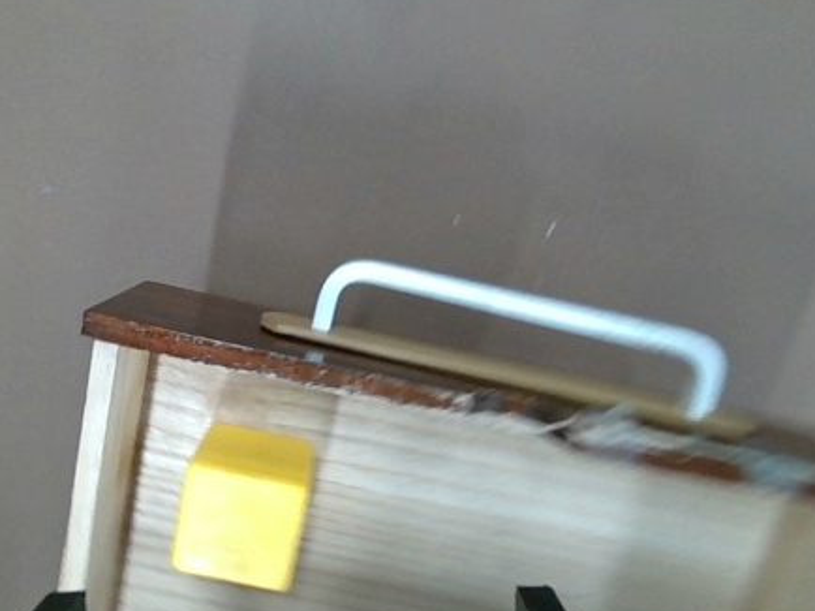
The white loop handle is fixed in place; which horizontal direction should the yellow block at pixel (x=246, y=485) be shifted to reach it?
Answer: right
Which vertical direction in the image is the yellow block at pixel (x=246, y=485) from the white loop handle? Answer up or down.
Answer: down
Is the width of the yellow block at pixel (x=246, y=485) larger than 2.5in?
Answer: no
